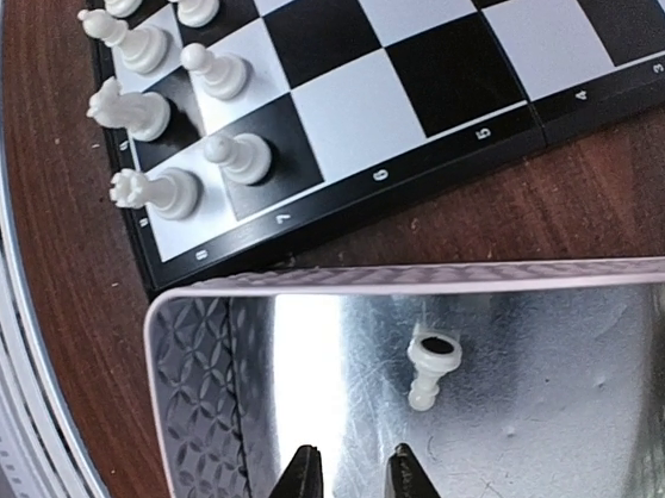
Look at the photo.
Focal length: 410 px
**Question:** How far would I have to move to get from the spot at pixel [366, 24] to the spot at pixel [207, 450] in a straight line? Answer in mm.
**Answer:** About 146 mm

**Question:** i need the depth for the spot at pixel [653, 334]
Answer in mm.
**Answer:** About 103 mm

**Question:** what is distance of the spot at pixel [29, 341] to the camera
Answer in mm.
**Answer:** About 181 mm

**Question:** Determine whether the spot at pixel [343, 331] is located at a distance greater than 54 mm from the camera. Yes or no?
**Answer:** Yes

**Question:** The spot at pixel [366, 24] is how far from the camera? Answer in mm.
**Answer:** About 111 mm

